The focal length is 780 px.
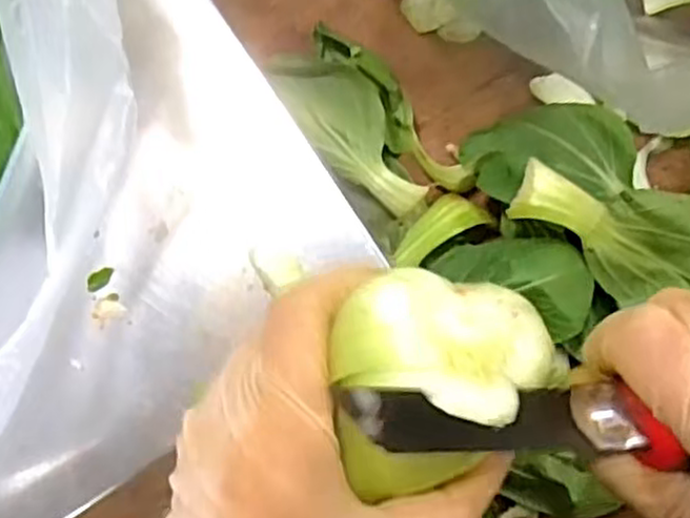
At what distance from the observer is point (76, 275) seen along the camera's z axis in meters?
0.38

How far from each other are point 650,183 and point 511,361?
0.31m

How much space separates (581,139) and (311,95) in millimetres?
161

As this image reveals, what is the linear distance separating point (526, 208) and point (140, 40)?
220mm

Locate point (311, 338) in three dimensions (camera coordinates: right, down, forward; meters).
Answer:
(-0.009, 0.022, 0.214)

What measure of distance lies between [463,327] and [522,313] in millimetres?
20

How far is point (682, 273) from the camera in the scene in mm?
424

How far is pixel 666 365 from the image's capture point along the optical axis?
19.7cm

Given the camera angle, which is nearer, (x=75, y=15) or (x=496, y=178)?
(x=75, y=15)

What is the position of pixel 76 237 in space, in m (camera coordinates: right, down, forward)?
(-0.113, -0.009, 0.326)

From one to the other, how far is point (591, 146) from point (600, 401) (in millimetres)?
254

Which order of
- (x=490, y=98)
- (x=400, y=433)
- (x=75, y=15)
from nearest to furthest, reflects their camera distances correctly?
(x=400, y=433) < (x=75, y=15) < (x=490, y=98)

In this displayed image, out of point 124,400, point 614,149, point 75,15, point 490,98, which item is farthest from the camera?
point 490,98

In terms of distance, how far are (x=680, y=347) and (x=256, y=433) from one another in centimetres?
11.2

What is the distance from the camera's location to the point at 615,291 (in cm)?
43.0

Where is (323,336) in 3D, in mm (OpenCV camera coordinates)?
(-6, 21, 214)

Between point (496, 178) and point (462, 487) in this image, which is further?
point (496, 178)

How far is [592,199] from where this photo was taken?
420 mm

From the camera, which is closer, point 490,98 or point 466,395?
point 466,395

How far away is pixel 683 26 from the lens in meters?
0.45

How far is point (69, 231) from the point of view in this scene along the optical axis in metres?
0.32

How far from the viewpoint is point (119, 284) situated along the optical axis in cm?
37.9

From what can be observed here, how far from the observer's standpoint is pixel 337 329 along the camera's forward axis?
21.4 cm
